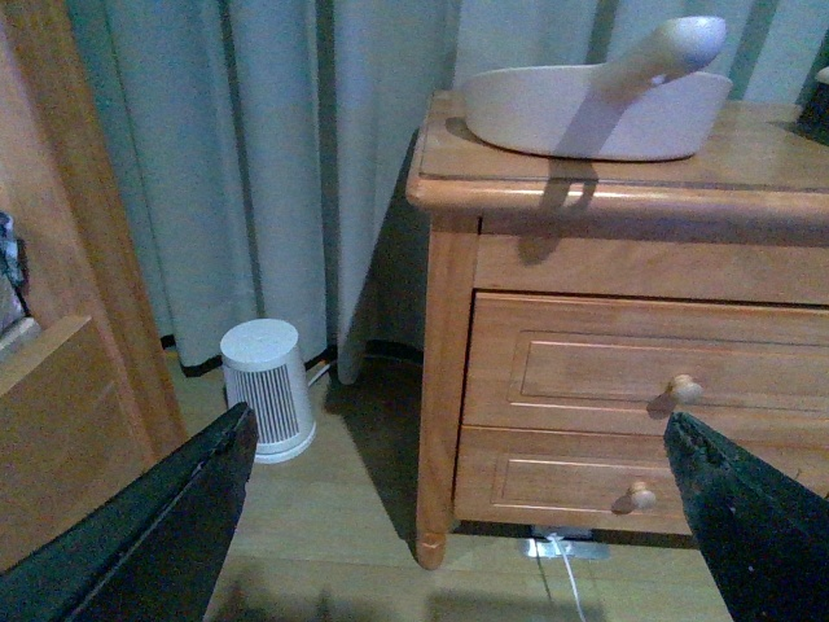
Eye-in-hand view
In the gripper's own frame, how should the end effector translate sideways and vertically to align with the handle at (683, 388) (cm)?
Right by 22.1 cm; down by 20.1 cm.
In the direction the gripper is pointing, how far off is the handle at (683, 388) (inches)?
10.7 in.
